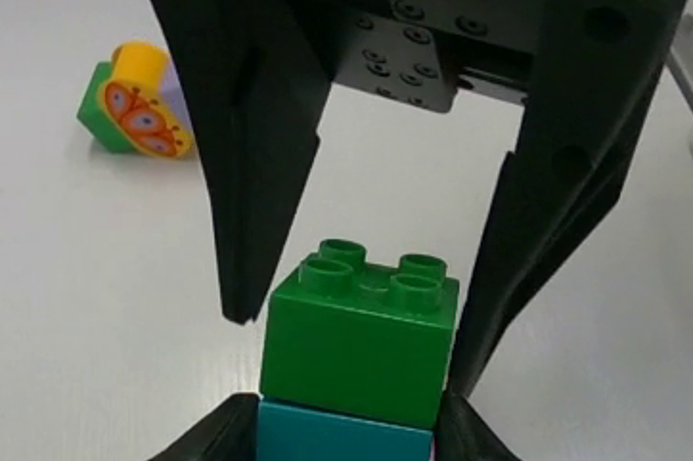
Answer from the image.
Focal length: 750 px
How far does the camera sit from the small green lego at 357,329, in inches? Approx. 5.3 inches
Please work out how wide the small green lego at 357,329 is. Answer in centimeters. Approx. 3.3 centimeters
